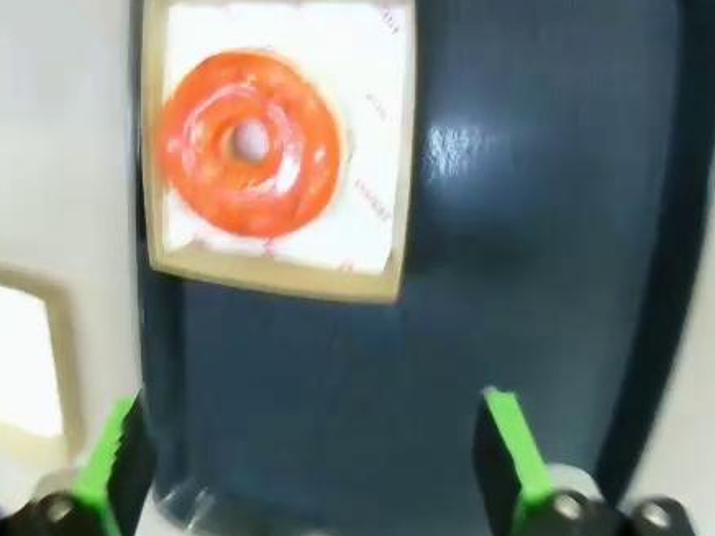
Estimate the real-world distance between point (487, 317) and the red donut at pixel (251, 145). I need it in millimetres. 146 millimetres
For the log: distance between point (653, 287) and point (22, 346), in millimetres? 424 millimetres
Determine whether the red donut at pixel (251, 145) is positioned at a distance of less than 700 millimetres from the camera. yes
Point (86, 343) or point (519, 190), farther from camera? point (86, 343)
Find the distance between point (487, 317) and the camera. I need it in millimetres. 302 millimetres
